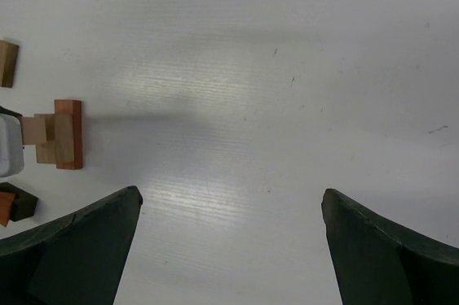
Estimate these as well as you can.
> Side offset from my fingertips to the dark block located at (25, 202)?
left by 11 in
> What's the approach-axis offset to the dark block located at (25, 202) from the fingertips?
6 in
